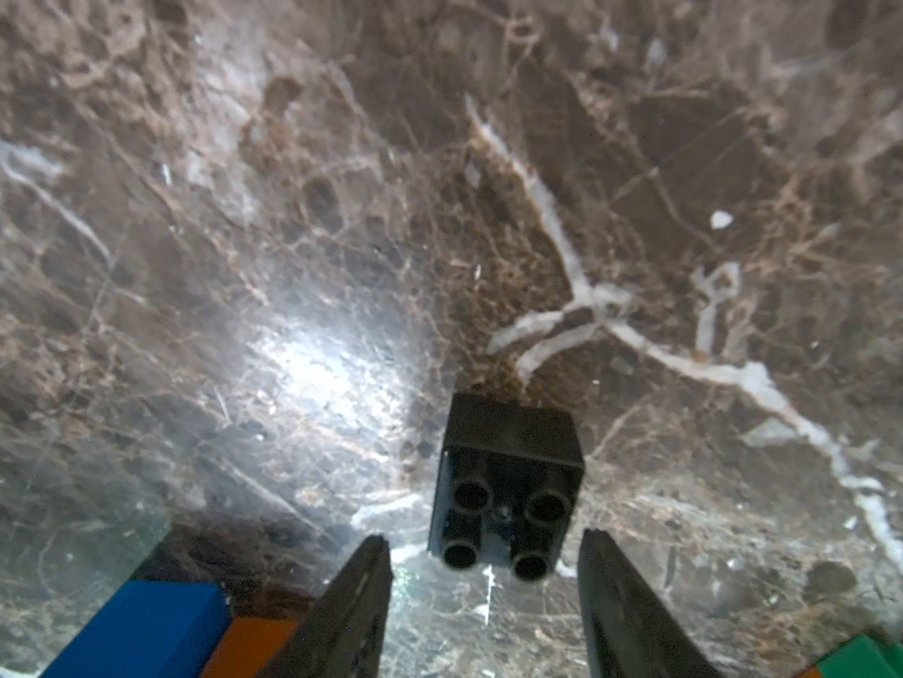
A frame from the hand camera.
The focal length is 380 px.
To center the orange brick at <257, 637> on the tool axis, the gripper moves 0.08m to the left and 0.05m down.
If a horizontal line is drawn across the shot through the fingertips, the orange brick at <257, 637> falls below it.
